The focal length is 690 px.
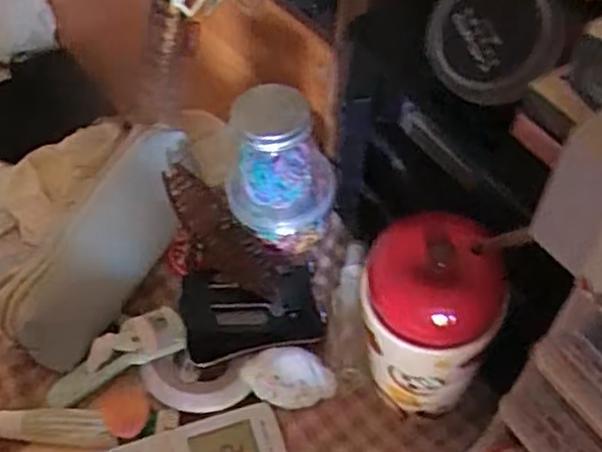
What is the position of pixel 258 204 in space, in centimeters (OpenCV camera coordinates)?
(-3.2, -1.6, 51.6)

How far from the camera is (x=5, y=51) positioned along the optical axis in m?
1.146

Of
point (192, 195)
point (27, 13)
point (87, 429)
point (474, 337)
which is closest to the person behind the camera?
point (474, 337)

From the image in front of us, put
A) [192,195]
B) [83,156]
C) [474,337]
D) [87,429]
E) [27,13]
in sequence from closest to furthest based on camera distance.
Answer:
[474,337] < [87,429] < [192,195] < [83,156] < [27,13]

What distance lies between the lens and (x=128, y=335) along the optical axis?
494 mm

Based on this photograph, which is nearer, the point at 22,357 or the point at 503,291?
the point at 503,291

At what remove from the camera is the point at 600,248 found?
0.926 ft

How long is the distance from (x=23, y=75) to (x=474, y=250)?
1005 mm

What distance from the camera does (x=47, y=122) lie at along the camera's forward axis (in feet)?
3.913

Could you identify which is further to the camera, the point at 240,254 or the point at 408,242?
the point at 240,254

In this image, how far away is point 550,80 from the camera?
0.341 meters

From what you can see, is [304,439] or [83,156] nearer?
[304,439]

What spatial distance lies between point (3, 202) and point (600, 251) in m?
0.909

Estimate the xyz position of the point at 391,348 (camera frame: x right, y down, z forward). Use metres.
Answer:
(0.051, 0.069, 0.387)

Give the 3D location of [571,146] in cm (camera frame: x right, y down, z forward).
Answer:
(11.7, -3.4, 29.2)

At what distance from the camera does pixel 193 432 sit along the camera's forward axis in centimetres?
46.1

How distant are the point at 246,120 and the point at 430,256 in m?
0.206

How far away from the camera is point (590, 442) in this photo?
0.346 m

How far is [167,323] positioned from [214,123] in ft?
0.690

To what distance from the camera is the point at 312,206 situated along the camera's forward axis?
0.525 m

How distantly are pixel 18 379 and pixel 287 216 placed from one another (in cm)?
22.9

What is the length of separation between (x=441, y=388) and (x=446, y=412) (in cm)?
7.1

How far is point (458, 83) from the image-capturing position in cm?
36.3
